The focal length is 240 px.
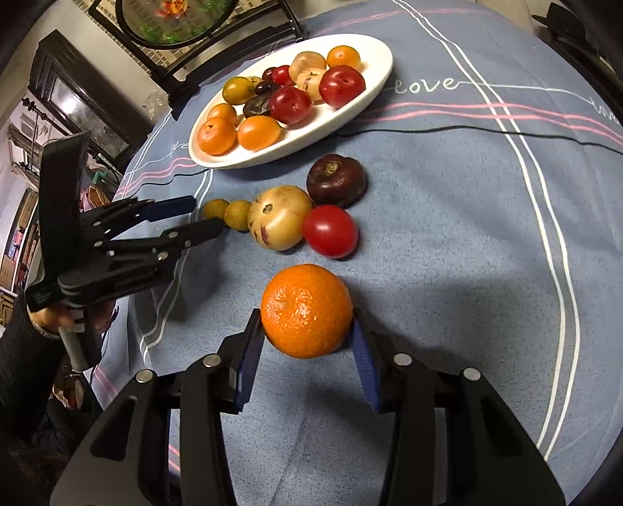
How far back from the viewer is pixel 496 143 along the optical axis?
11.8 centimetres

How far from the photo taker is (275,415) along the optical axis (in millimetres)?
121

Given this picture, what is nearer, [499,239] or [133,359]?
[499,239]

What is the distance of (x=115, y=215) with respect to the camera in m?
0.15

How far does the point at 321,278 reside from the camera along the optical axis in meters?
0.10

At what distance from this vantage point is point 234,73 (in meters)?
0.38

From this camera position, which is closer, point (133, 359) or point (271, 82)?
point (133, 359)

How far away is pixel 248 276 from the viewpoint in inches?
6.75

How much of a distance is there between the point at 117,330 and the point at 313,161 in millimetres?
324

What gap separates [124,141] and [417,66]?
1.76m

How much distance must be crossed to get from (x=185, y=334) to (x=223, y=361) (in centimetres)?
12.9

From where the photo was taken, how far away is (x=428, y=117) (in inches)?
5.91

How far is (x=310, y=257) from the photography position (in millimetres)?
155

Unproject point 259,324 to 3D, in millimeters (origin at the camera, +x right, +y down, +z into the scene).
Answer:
(-22, 32, 104)

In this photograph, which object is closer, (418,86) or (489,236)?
(489,236)

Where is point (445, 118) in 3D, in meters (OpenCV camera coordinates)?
(0.108, -0.106, 0.143)

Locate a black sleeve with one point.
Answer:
(23, 374)

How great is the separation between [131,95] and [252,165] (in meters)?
1.69
